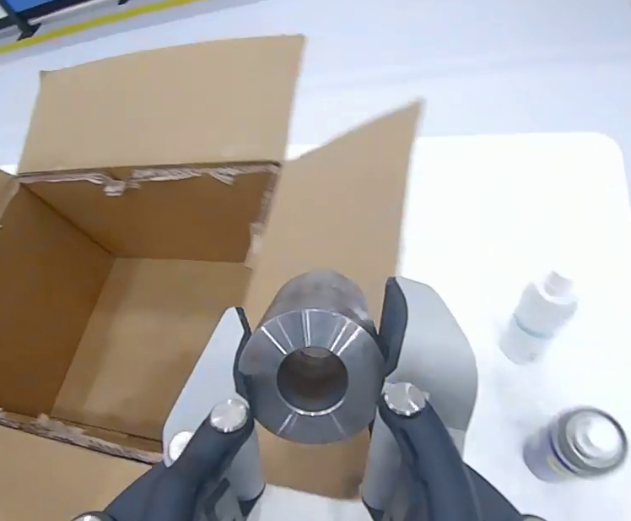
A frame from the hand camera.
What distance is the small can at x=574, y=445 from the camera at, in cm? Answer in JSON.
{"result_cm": 23.5}

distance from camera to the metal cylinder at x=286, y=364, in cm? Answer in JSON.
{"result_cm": 10.9}

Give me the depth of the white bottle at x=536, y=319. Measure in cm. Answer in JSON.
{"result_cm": 29.4}

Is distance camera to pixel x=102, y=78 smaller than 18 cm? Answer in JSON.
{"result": false}

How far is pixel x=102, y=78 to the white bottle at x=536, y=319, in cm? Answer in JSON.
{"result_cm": 45.8}

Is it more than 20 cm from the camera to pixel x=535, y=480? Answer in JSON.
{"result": true}

